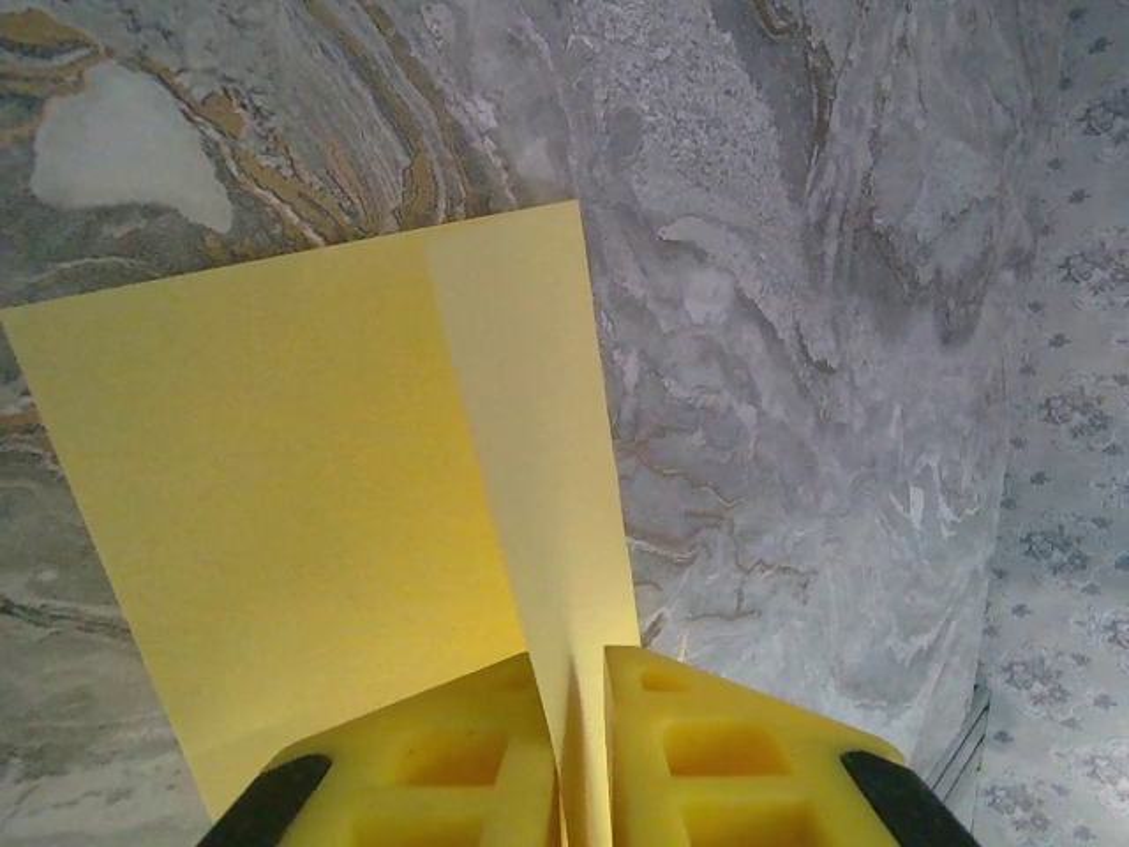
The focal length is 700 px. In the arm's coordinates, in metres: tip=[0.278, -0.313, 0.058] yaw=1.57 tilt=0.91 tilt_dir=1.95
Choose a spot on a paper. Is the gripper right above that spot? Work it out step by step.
Paper: at (304, 510)
Where the gripper would land: (409, 608)
Error right in the image ≈ -0.017 m
Error up in the image ≈ 0.021 m
Image right, in the arm's axes = (cos(yaw), sin(yaw)) = (cos(1.57), sin(1.57)) = (0.001, 1.000)
Image up, in the arm's axes = (-sin(yaw), cos(yaw)) = (-1.000, 0.001)
Move = error right × image right + error up × image up = -0.017 × (0.001, 1.000) + 0.021 × (-1.000, 0.001) = (-0.021, -0.017) m
New position = tip + move = (0.278, -0.313) + (-0.021, -0.017) = (0.257, -0.330) m
Length of the move = √((-0.021)² + (-0.017)²) = 0.027 m
Lined up (within 0.02 m)? 0.027 ≥ 0.02, so no
